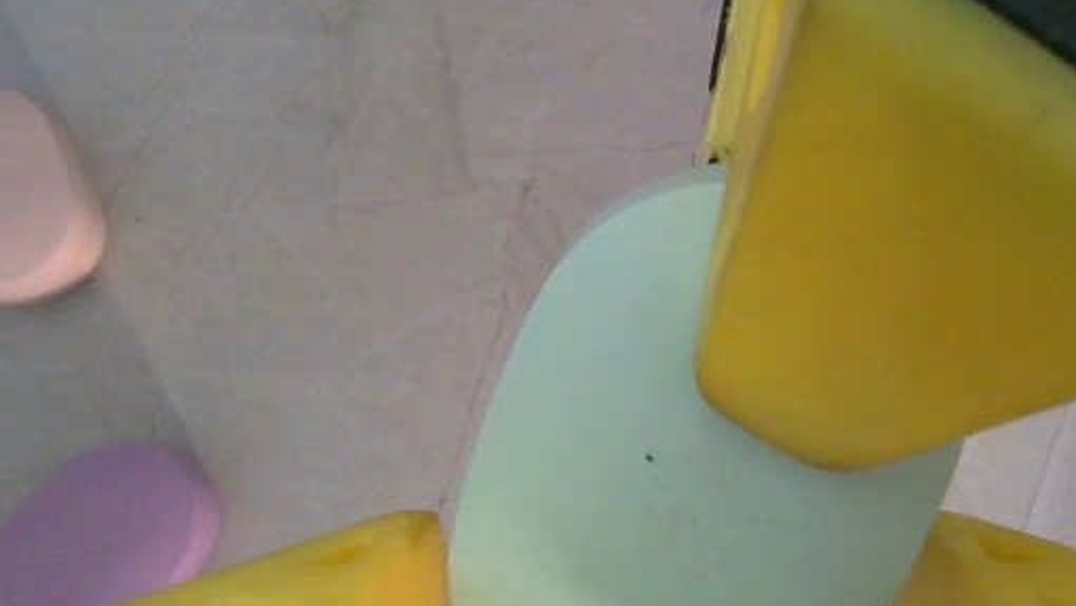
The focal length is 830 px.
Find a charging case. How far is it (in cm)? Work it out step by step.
Position in the image: (636, 562)
Endpoints: (498, 385), (902, 587)
Size in the image = sqrt((902 - 498)**2 + (587 - 385)**2) = 452 px
Real size ~ 3.9 cm
Distance = focal length * real size / size in the image = 830 * 3.9 / 452 = 7.2 cm
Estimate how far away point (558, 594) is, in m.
0.072
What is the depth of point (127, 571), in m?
0.191
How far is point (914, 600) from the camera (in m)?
0.083
